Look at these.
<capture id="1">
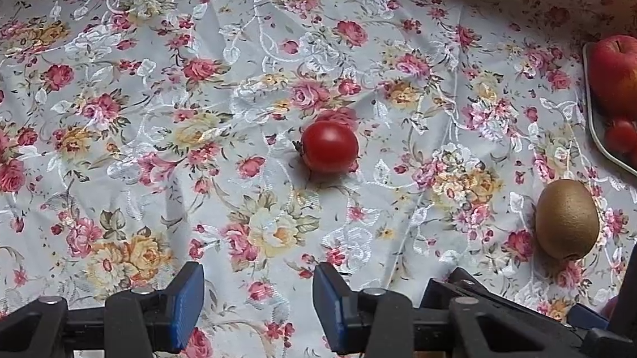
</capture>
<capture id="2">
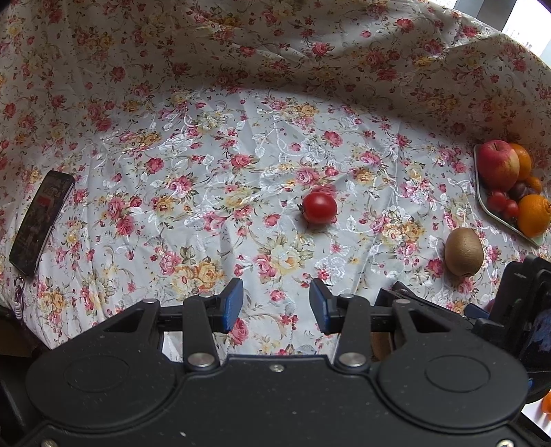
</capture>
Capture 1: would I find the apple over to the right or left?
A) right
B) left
A)
